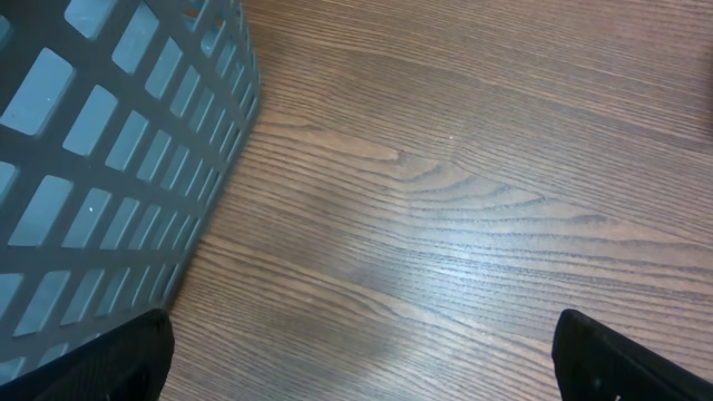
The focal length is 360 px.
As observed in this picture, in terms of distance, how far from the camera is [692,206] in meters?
0.31

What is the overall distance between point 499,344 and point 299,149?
0.24 m

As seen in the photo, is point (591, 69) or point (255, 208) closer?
point (255, 208)

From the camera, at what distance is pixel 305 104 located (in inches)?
13.10

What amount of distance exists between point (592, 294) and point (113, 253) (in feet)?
1.12

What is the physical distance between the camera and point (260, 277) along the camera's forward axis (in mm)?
305

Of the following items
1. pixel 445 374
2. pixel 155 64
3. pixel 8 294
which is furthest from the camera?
pixel 445 374

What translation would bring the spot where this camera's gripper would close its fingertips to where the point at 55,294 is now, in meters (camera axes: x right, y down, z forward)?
(-0.124, 0.005, 0.053)

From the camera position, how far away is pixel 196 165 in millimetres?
228

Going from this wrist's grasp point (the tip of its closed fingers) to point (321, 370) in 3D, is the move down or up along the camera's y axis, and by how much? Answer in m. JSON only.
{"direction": "down", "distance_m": 0.102}

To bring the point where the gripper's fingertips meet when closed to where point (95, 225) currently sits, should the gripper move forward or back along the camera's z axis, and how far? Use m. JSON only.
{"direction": "forward", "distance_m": 0.060}

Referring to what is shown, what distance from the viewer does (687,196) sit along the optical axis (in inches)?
12.30

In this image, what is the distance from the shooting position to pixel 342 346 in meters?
0.29

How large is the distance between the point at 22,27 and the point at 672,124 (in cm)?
44.1

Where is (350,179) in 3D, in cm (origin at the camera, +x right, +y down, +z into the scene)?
(-0.7, -2.0, 31.9)

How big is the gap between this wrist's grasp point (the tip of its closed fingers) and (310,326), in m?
0.22

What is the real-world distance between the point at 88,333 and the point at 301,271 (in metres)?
0.15

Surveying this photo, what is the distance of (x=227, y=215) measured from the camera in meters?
0.31

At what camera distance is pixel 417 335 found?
29.5 centimetres

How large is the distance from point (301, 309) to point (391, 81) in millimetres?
218

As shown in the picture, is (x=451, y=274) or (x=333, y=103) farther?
(x=333, y=103)

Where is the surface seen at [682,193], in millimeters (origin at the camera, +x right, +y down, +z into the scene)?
(283, -8, 313)

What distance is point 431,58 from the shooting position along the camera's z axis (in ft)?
1.11

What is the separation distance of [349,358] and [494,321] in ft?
0.40

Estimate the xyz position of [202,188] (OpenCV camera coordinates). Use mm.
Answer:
(-109, -9, 251)

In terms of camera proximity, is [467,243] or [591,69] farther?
[591,69]

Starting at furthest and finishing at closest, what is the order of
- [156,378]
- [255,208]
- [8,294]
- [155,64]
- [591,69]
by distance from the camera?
[591,69], [255,208], [155,64], [8,294], [156,378]
